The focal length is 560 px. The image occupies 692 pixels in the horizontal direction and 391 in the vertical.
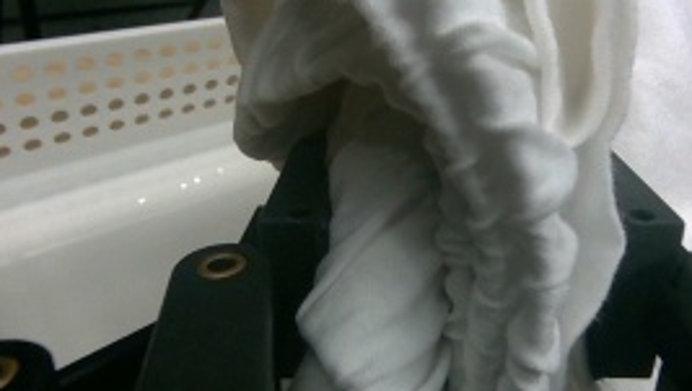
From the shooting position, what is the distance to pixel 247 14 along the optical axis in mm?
93

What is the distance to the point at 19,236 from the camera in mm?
306

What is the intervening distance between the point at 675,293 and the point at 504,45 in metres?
0.038

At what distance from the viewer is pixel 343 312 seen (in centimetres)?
7.3

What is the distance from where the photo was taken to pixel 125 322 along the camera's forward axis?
0.289 m

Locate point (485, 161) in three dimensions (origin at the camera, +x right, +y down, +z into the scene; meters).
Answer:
(0.016, -0.004, 0.064)

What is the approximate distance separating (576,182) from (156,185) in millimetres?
314

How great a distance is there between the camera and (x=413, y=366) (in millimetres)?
74

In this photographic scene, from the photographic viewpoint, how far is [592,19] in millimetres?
67

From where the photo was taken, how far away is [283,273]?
3.06 inches

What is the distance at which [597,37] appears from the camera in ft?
0.221

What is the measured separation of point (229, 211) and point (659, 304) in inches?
11.73

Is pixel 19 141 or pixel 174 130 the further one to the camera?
pixel 174 130

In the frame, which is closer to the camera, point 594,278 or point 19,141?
point 594,278

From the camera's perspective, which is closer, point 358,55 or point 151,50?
point 358,55

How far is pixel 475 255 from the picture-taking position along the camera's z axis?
7.0 cm

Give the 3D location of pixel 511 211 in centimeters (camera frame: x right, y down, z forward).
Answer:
(1.9, 0.2, 6.4)

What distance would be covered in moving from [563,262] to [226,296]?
4.0 cm

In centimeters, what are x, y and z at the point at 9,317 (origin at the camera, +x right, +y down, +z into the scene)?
(-15.5, 5.6, 27.8)

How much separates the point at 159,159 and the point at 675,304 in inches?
13.14

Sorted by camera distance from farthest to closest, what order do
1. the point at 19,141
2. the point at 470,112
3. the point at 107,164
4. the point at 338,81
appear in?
the point at 107,164
the point at 19,141
the point at 338,81
the point at 470,112

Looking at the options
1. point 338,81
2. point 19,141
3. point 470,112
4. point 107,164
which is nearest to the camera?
point 470,112
